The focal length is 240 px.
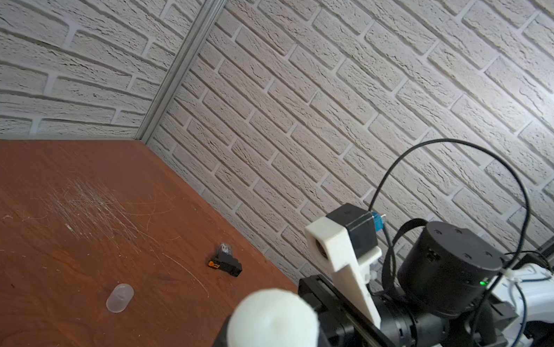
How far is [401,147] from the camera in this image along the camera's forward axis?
611 mm

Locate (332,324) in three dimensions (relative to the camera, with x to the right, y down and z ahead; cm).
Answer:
(4.3, 11.2, 18.1)

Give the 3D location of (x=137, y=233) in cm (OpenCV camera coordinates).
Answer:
(-26.1, 10.7, 43.0)

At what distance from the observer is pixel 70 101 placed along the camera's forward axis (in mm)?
501

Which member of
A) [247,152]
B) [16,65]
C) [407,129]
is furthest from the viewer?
[247,152]

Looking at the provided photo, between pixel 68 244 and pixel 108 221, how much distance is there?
0.079 m

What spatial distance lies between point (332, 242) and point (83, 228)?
0.405 meters

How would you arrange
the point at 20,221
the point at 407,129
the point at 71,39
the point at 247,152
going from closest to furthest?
1. the point at 20,221
2. the point at 71,39
3. the point at 407,129
4. the point at 247,152

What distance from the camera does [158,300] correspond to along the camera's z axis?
355 millimetres

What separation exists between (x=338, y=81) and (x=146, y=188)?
0.532 meters

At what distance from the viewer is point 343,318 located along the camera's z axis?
18.8 centimetres

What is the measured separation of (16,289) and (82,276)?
64mm

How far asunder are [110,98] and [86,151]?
0.144 m

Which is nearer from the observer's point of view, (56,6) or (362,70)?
(56,6)

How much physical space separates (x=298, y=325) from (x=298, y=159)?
2.020ft

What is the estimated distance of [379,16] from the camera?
58.5 cm

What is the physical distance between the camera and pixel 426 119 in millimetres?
591

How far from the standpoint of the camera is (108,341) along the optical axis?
0.895 feet

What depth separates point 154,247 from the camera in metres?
0.430

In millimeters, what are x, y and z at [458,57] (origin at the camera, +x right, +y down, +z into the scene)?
(409, -243, 562)

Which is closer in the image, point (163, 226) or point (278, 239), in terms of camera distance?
point (163, 226)

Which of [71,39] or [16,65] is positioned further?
[71,39]

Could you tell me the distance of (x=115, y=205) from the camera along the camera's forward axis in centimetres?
44.6
